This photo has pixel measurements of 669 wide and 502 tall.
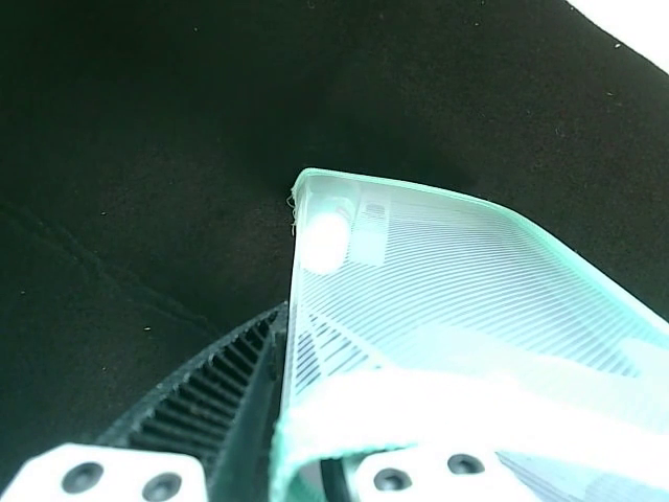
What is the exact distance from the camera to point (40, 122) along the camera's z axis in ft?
0.78

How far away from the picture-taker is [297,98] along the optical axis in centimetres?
24.7

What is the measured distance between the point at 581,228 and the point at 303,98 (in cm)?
17.0

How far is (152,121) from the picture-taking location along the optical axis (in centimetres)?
24.5

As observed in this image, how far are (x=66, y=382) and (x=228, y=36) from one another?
19.2 centimetres

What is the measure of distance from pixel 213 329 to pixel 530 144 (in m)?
0.20

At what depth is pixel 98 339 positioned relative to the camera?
242 mm

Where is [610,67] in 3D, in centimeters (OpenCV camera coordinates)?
(15.5, -10.1, 26.5)

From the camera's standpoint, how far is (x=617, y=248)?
270 millimetres

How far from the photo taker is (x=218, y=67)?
0.791 ft

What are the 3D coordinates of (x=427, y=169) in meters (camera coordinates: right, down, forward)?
(0.050, -0.042, 0.255)

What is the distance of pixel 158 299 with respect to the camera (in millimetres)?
247

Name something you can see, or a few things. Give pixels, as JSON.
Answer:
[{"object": "teal mesh pouch", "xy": [451, 283]}]

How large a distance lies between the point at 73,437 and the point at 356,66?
236 millimetres

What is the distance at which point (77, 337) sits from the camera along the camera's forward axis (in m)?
0.24
